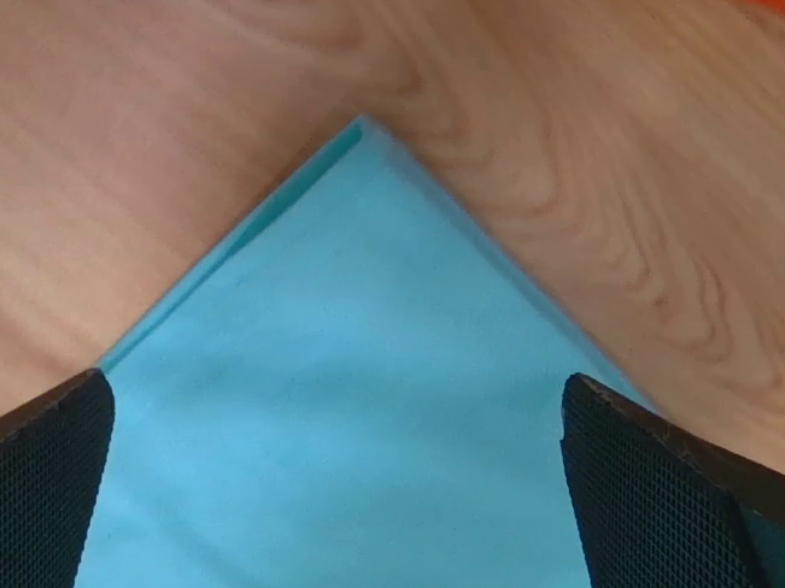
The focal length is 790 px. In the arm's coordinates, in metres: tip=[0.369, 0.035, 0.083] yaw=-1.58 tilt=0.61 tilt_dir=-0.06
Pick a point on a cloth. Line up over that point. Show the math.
Cloth: pixel (335, 572)
Where the gripper would land: (327, 293)
Offset right in the image ≈ 0.003 m
Offset up in the image ≈ -0.093 m
Image right, in the arm's axes = (cos(yaw), sin(yaw)) = (cos(-1.58), sin(-1.58)) = (-0.009, -1.000)
Image up, in the arm's axes = (-sin(yaw), cos(yaw)) = (1.000, -0.009)
Move = offset right × image right + offset up × image up = 0.003 × (-0.009, -1.000) + (-0.093) × (1.000, -0.009) = (-0.093, -0.002) m
New position = tip + move = (0.369, 0.035) + (-0.093, -0.002) = (0.276, 0.033) m
Distance to move = √((-0.093)² + (-0.002)²) = 0.093 m
Already lined up (within 0.02 m)? 0.093 ≥ 0.02, so no
